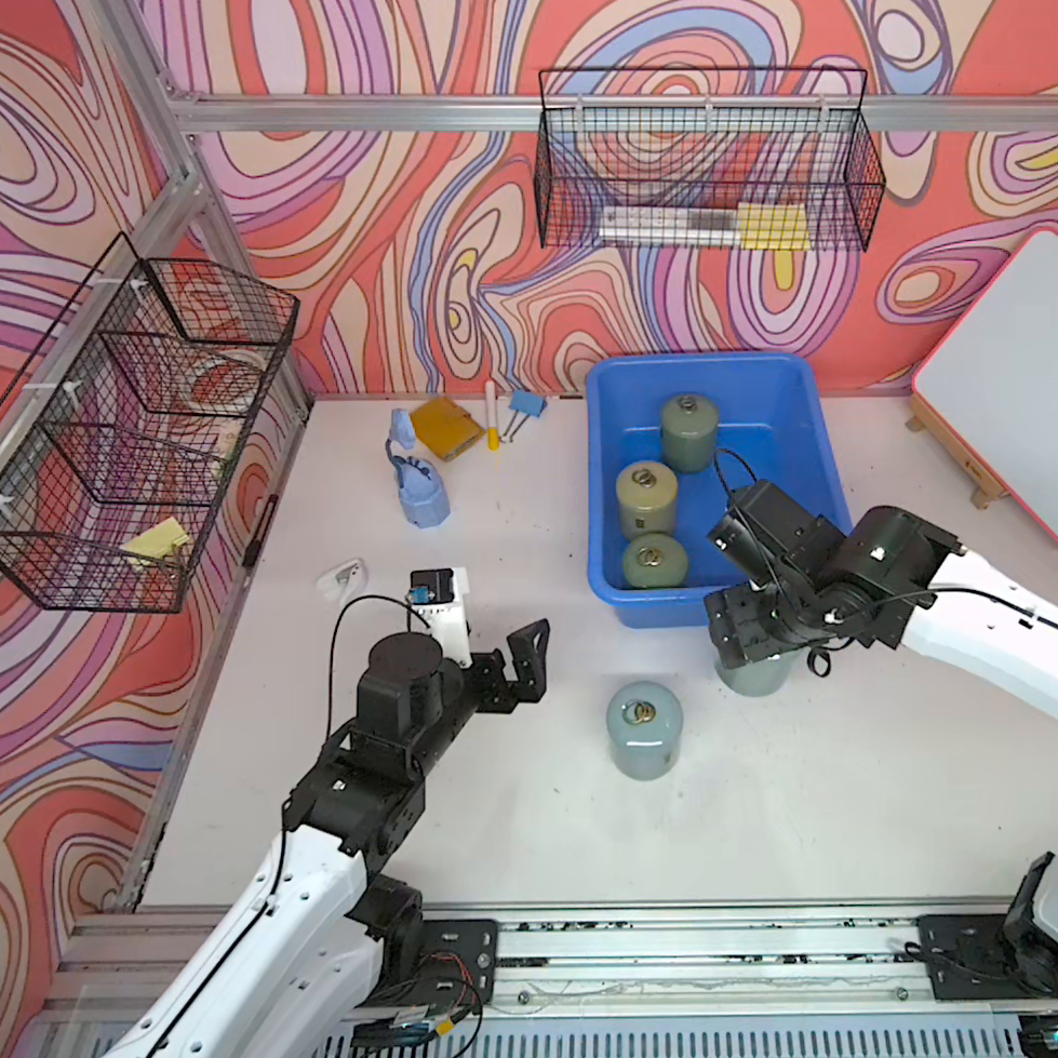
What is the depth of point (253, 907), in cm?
50.9
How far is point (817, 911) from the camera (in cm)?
78.1
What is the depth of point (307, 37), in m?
0.864
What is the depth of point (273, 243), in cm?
105.6
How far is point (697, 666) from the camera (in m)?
0.938
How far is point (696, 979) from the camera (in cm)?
74.1
